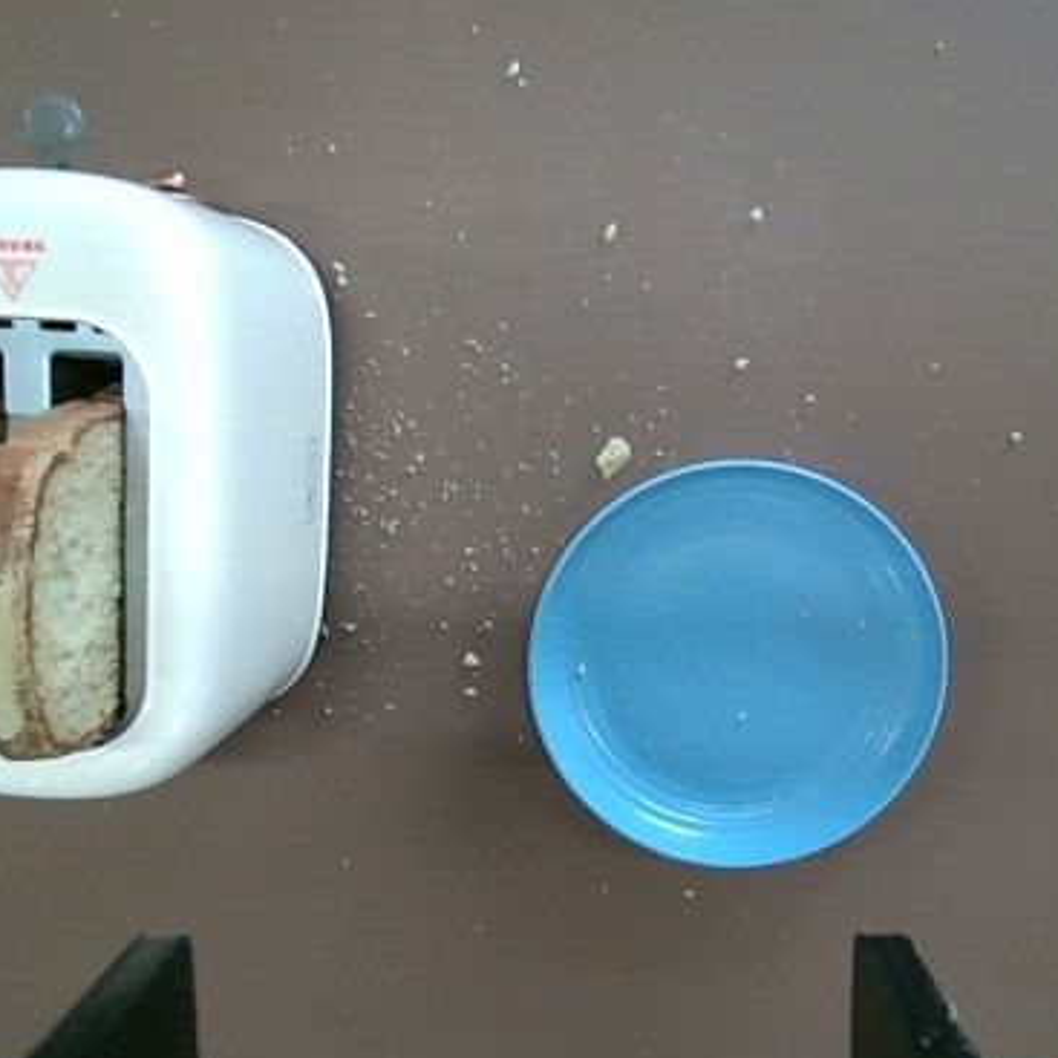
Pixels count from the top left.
**Hey, quick question: would the blue plate at pixel <739, 638> be narrow enough for the gripper if the fingers open to 14cm? Write 1 for yes and 0 for no.**
0

**With the white toaster as the destination, does the blue plate at pixel <739, 638> travel closer to the camera or farther from the camera?**
closer

**Toward which side of the frame must the blue plate at pixel <739, 638> be moved to get to the white toaster? Say left or right.**
left

**vertically in the picture, does the white toaster go down or up to reach the blue plate at pixel <739, 638>?**
down

